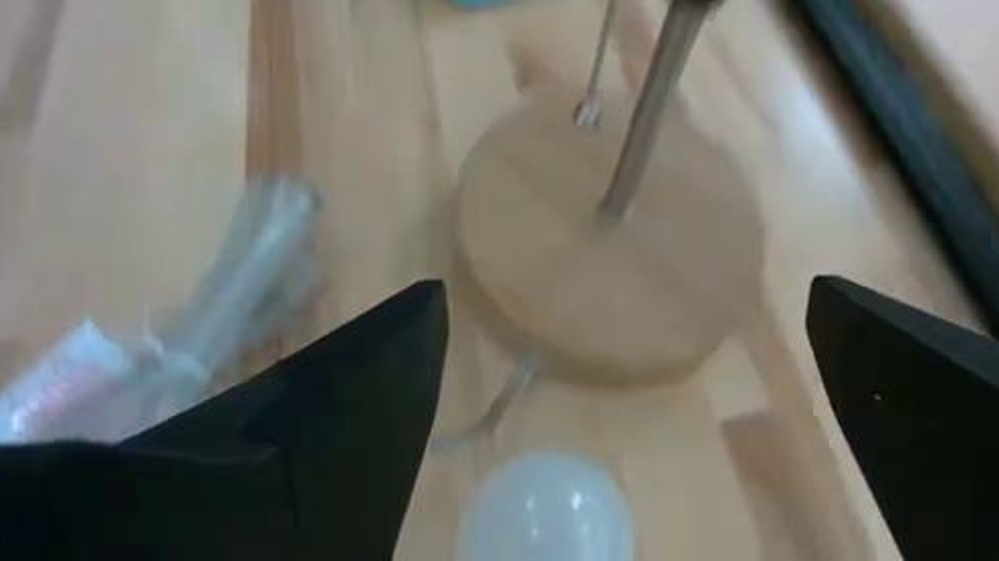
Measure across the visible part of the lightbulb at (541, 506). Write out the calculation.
Actual span ≈ 5.7 cm
Edge pixels: (469, 506), (626, 506)
Span in the image = 626 − 469 = 157 px
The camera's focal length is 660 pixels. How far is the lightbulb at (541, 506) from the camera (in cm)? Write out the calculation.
Depth = focal length × actual span / span in the image = 660 × 5.7 / 157 = 24.0 cm
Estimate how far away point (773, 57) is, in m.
0.418
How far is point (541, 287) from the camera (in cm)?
26.8
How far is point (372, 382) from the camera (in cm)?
7.5
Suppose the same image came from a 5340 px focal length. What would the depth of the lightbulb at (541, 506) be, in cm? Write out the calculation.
Depth = focal length × actual span / span in the image = 5340 × 5.7 / 157 = 193.9 cm
